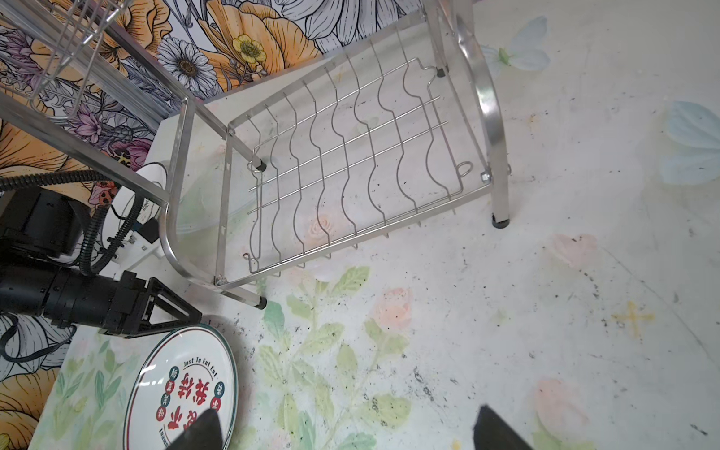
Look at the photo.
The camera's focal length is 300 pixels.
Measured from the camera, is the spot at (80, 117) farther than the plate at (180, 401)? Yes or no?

yes

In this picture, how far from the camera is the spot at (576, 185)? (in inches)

12.0 in

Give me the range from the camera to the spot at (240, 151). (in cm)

46.9 cm

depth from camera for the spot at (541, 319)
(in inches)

10.6 in

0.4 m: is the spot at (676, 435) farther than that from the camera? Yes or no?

no

